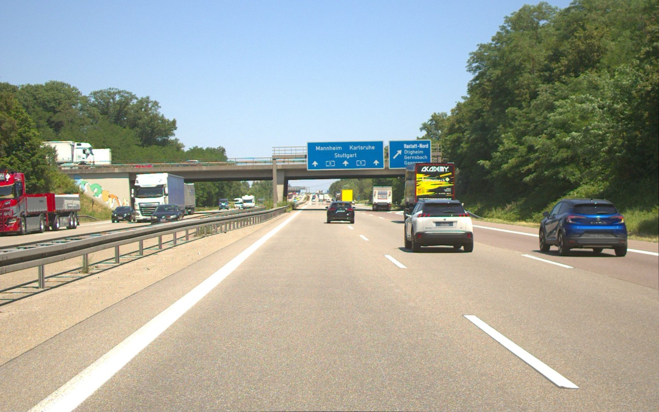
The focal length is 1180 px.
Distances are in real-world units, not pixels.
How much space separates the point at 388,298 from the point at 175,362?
7.68 meters

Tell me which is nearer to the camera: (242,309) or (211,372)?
(211,372)

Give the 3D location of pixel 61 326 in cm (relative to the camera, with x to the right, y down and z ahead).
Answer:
(-324, 151, 1431)

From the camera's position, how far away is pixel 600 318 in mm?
15814

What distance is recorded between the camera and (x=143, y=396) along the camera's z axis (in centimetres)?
927

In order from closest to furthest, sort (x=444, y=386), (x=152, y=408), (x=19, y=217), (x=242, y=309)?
1. (x=152, y=408)
2. (x=444, y=386)
3. (x=242, y=309)
4. (x=19, y=217)

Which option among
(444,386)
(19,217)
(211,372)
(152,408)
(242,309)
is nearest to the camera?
(152,408)

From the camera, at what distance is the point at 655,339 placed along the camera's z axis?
44.1ft

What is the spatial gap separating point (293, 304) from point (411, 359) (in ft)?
20.1

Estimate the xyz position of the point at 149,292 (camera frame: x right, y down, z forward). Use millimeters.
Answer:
(-3003, 1507, 19822)

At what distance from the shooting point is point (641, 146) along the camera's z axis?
67.7m

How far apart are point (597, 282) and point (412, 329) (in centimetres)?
926

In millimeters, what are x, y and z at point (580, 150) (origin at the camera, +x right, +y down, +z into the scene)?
(14818, -2953, 68743)

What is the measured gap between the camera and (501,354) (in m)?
11.8

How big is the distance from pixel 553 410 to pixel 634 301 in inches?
399

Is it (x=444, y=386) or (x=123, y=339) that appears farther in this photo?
(x=123, y=339)

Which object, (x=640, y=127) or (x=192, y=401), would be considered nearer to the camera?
(x=192, y=401)

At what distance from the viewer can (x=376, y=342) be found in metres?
12.8

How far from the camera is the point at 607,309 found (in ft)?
56.1

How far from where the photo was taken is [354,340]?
511 inches

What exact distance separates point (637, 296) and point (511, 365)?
8996 mm

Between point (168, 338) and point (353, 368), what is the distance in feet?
10.0

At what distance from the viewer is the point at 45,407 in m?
8.85
